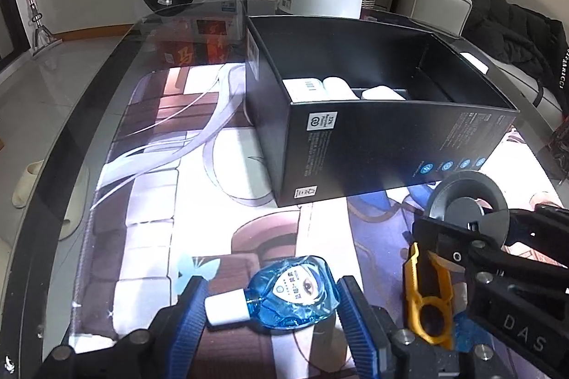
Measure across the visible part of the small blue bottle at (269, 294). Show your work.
Real size: about 2.6 cm
Endpoints: (264, 268), (277, 329)
Size in pixels = sqrt((277 - 264)^2 + (329 - 268)^2) = 62 px
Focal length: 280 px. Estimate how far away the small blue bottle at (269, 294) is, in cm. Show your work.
Distance = focal length * real size / size in pixels = 280 * 2.6 / 62 = 11.7 cm
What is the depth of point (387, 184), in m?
0.173
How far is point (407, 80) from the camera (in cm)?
23.8
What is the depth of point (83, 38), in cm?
140.5
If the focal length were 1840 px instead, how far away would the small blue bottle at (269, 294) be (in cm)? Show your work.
Distance = focal length * real size / size in pixels = 1840 * 2.6 / 62 = 77.2 cm
